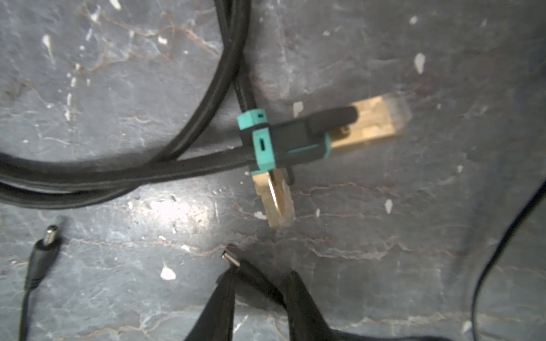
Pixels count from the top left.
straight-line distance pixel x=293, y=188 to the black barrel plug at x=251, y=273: 0.045 metres
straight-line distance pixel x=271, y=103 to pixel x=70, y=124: 0.088 metres
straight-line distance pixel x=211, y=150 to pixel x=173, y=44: 0.042 metres
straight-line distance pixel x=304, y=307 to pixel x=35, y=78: 0.137 metres
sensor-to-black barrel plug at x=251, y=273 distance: 0.094 metres
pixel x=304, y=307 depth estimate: 0.067 metres
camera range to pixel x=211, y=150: 0.083 metres
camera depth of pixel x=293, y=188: 0.086 metres
